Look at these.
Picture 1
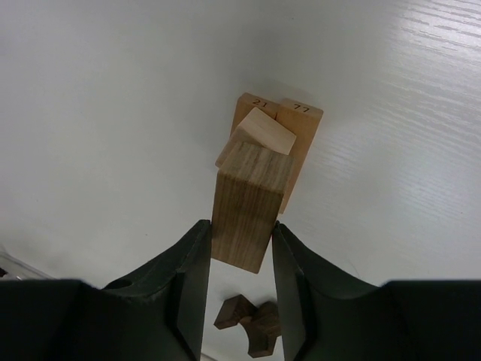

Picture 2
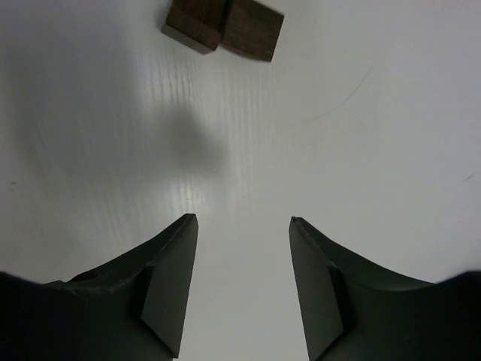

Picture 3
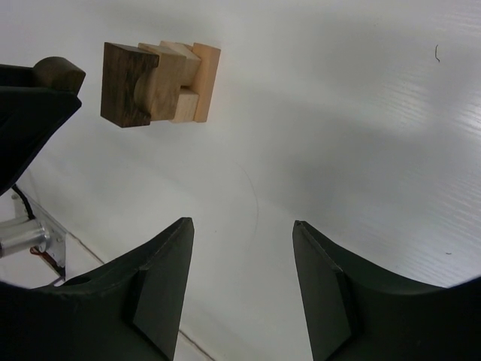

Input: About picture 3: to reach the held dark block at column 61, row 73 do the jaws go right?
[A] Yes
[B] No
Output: B
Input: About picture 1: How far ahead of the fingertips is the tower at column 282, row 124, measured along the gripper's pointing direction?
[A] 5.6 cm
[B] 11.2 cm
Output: A
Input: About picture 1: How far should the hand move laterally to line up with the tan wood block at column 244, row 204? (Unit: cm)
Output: 0.2 cm right
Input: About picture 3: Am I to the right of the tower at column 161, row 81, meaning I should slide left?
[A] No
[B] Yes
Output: B
